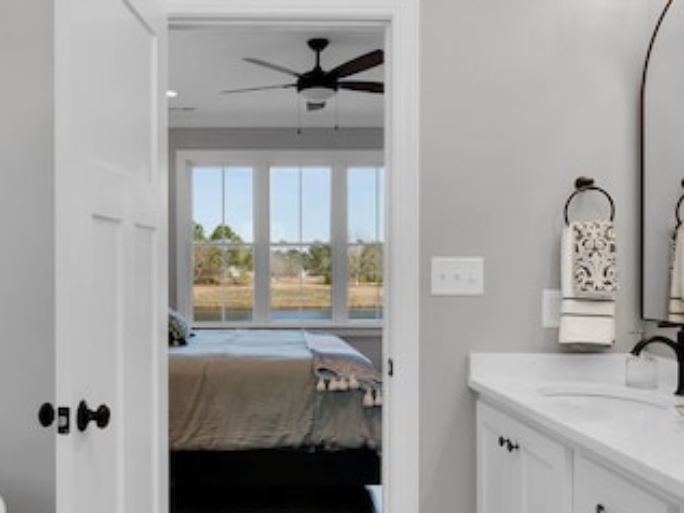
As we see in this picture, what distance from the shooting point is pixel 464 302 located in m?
2.17

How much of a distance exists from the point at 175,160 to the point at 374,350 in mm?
2503

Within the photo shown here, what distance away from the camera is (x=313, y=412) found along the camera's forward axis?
3311 mm

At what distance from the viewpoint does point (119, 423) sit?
155 cm

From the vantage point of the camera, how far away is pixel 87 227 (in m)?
1.33

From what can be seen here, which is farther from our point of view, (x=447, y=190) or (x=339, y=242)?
(x=339, y=242)

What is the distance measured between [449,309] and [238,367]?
5.12ft

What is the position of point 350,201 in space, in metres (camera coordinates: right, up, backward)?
(0.05, 0.50, -6.13)

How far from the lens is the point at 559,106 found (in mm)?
2202

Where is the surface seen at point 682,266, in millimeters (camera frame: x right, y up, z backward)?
(960, -31, -1993)

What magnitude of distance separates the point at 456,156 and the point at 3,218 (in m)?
1.45

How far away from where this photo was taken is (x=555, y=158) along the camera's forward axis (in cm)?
220

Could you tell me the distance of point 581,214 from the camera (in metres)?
2.21

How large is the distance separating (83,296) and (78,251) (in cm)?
9

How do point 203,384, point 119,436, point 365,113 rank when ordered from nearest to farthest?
point 119,436
point 203,384
point 365,113

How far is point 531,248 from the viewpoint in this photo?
2.20m

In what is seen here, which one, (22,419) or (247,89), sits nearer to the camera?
(22,419)

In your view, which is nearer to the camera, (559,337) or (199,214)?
(559,337)

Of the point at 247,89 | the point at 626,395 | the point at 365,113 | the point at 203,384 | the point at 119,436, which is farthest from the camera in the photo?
the point at 365,113

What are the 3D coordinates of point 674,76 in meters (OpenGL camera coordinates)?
(0.96, 0.52, -2.06)

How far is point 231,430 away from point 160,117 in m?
1.85

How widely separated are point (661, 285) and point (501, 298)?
0.46m

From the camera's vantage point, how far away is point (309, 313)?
238 inches
